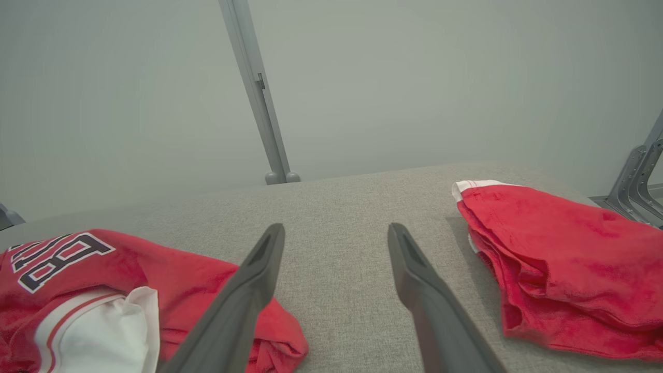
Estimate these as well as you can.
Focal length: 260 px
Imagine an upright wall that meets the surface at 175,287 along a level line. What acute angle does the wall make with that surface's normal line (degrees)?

40

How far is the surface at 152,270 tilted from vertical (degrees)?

38

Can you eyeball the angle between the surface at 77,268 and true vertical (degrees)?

45

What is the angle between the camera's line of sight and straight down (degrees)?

62

